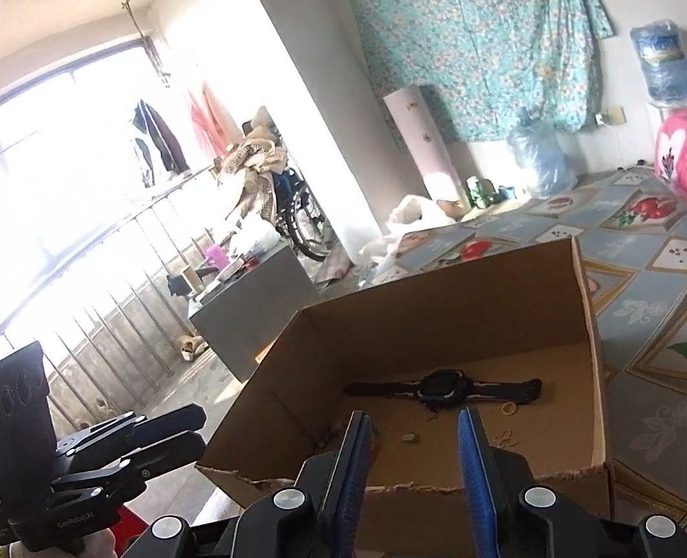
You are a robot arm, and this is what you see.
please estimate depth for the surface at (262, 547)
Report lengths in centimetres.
6.1 cm

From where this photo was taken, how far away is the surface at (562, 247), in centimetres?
29.2 cm

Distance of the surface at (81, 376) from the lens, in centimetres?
206.2 cm

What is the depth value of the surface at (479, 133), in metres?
2.124 m

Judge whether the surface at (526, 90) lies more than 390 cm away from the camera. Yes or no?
no

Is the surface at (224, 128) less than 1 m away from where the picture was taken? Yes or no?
no

